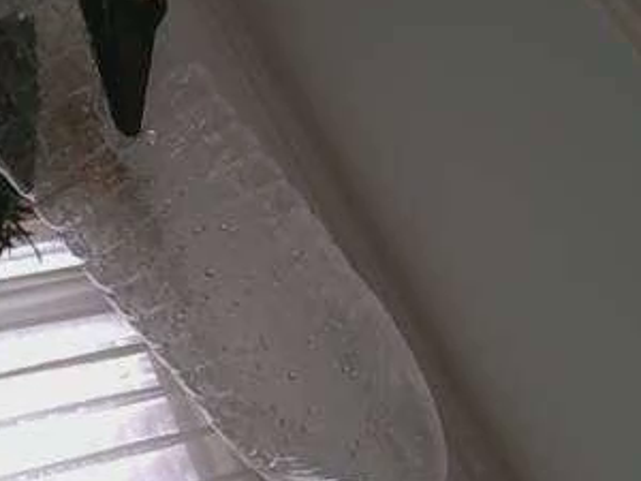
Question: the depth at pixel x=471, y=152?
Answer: Approx. 7.3 ft

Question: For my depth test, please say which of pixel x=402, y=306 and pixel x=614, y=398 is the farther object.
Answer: Pixel x=402, y=306

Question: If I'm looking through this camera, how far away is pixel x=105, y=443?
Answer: Approx. 9.0 ft

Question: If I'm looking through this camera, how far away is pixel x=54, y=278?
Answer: Approx. 10.1 ft

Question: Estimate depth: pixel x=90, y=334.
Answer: Approx. 9.8 ft

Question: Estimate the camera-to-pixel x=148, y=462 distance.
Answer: Approx. 9.1 ft

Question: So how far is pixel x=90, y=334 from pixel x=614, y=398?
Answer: Approx. 5.9 ft

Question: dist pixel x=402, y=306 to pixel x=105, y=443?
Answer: Approx. 3.7 ft

